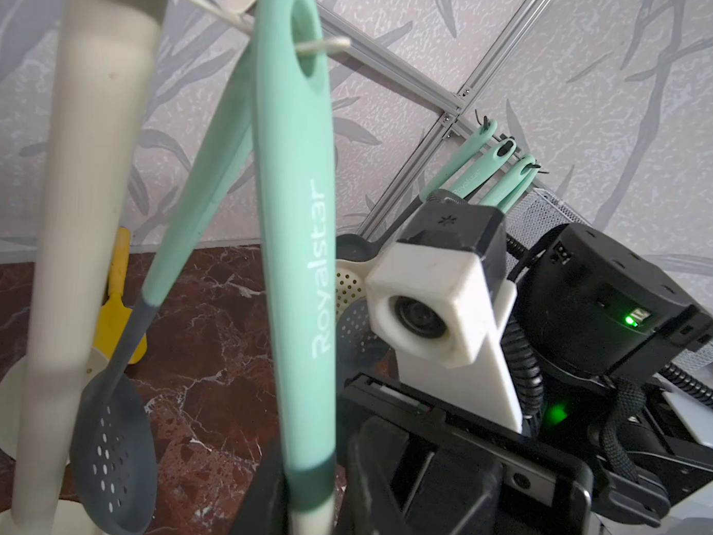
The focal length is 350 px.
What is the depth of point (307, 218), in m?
0.063
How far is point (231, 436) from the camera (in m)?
0.425
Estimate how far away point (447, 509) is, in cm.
11.1
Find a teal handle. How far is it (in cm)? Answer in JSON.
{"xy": [292, 109], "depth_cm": 5.8}
